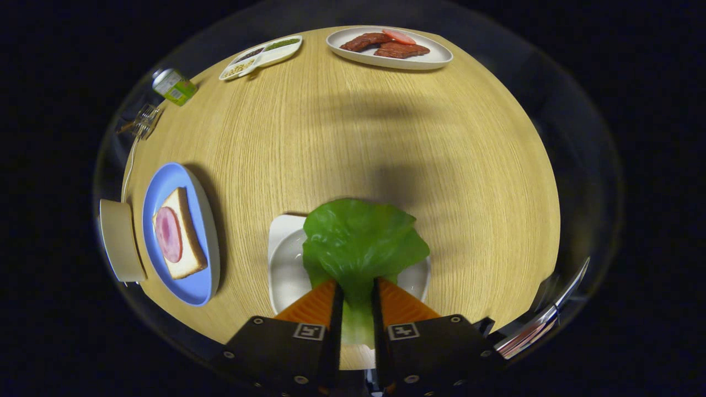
What is the depth value of the wooden table at 386,155?
6 in
Find the distance between the white square tray at 284,265 and the camera.
6 in
How much farther into the scene does the surface at 502,269 lie than the surface at 209,258?
1 in
Say whether the surface at 477,169 is located less than 3.6 in from the camera that shot this. (yes/no)
No
